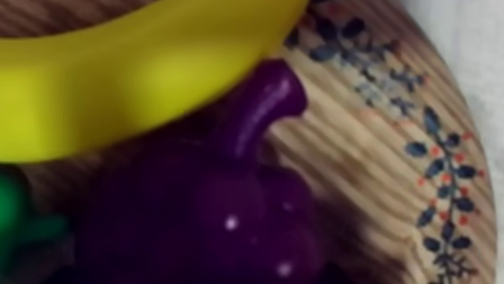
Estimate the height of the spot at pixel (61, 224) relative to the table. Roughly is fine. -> 0 inches
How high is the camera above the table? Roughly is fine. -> 5 inches
